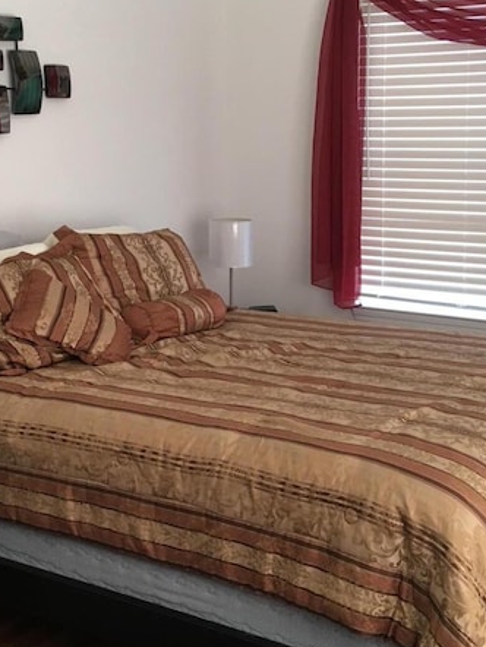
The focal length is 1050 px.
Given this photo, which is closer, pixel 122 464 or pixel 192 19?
pixel 122 464

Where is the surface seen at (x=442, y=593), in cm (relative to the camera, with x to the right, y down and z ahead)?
(39, 53, 212)

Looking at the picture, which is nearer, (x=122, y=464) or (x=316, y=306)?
(x=122, y=464)

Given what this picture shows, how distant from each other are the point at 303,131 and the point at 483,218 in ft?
3.06

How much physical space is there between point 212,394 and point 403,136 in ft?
6.79

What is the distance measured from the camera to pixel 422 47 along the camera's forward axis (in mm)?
4374

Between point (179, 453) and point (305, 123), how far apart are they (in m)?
2.57

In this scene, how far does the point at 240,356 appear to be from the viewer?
11.0ft

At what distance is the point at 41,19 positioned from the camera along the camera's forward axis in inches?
154

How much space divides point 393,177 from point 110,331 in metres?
1.79

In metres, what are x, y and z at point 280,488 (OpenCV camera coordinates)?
(0.08, 0.36, 2.37)

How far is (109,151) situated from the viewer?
14.2ft

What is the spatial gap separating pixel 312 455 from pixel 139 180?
7.82ft

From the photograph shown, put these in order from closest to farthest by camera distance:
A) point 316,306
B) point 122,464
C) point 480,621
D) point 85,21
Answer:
point 480,621
point 122,464
point 85,21
point 316,306

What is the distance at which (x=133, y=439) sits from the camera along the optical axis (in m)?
2.60

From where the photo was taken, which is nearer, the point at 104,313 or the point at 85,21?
the point at 104,313

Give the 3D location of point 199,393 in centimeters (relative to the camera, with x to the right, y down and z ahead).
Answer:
(-12, 19, 286)

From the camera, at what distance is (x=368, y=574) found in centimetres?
223

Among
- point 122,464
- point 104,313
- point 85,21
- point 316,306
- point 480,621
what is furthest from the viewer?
point 316,306

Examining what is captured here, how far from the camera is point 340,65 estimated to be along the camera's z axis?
14.8 ft

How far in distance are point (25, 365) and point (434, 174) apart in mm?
2127

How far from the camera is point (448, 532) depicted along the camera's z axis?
7.04 feet

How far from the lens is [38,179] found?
398 centimetres
